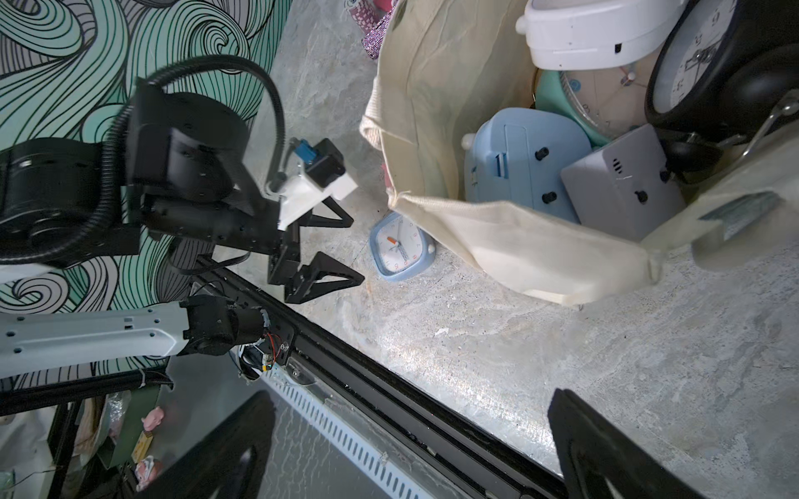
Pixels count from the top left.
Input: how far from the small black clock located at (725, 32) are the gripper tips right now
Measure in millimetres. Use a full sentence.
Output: The gap from the gripper tips to the small black clock located at (725, 32) is around 235mm.
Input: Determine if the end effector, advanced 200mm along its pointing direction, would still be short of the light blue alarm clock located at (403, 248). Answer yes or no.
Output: yes
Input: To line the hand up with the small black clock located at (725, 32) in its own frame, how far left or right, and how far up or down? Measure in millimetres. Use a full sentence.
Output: The in-plane displacement from the gripper axis to the small black clock located at (725, 32) amounts to 167mm right and 117mm up.
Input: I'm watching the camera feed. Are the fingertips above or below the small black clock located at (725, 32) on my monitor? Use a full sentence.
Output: The fingertips appear below the small black clock located at (725, 32) in the frame.
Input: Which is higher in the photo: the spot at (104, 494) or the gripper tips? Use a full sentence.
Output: In the photo, the gripper tips appear higher than the spot at (104, 494).
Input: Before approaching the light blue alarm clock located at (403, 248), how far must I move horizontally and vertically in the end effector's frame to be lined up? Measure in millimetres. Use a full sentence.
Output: The sideways and vertical offset from the gripper's axis to the light blue alarm clock located at (403, 248) is 7mm left and 102mm down.
